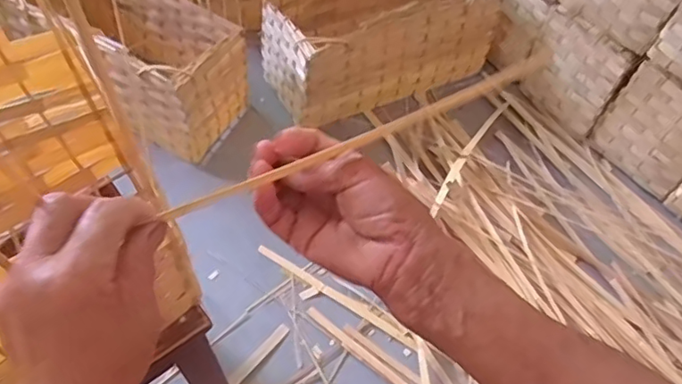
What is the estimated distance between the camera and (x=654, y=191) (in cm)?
109.3

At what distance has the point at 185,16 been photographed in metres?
1.095

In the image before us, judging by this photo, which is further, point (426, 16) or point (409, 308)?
point (426, 16)

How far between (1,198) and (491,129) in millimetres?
889

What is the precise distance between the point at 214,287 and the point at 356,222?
66.0 cm

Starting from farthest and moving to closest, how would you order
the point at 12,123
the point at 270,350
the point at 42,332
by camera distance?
the point at 270,350
the point at 12,123
the point at 42,332

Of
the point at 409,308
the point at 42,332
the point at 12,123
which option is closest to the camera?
the point at 42,332

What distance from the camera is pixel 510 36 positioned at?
1234mm

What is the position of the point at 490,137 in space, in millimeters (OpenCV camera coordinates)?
(296, -108, 1156)

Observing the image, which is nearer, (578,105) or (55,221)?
(55,221)

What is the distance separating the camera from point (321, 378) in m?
0.875

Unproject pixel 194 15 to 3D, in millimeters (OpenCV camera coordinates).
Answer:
(-276, -330, 1077)

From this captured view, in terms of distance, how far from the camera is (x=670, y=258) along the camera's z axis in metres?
1.025

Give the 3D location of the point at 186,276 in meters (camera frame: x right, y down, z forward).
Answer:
(-0.133, 0.072, 0.487)

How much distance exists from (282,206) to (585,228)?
77.5cm

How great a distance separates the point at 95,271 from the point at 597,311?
86.8 cm

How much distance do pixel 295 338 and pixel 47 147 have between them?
50.2 cm

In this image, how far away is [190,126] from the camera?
3.300 ft

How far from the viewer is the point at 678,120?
99.3 centimetres

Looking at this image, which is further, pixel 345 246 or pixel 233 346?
pixel 233 346

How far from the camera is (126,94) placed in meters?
1.010

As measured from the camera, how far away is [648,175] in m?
1.089

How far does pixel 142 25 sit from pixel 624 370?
114.7cm
